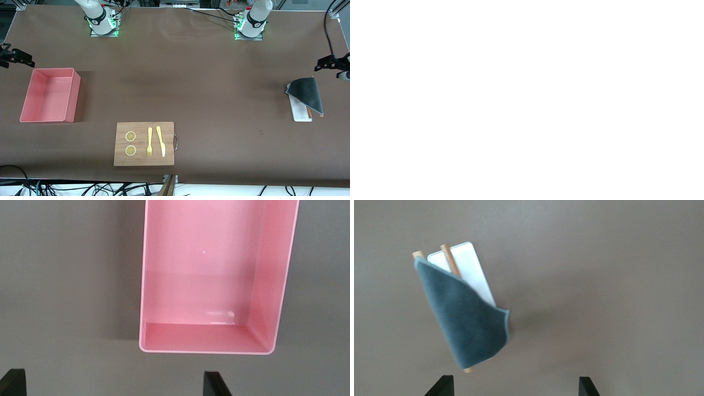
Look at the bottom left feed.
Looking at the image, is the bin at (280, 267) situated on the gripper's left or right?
Pretty sure it's right.

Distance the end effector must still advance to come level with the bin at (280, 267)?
351 mm ahead.

